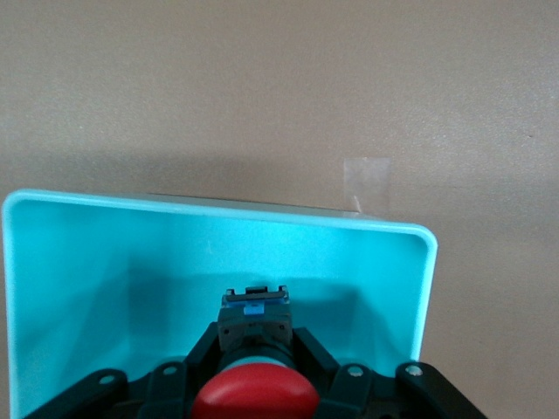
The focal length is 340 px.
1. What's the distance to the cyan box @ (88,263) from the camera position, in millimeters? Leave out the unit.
149
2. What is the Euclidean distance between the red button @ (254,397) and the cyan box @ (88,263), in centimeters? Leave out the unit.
9.9
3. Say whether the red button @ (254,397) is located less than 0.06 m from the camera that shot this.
no
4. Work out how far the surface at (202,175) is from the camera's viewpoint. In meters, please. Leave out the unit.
0.176
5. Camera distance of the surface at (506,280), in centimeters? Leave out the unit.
18.1
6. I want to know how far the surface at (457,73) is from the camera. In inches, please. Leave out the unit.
6.5
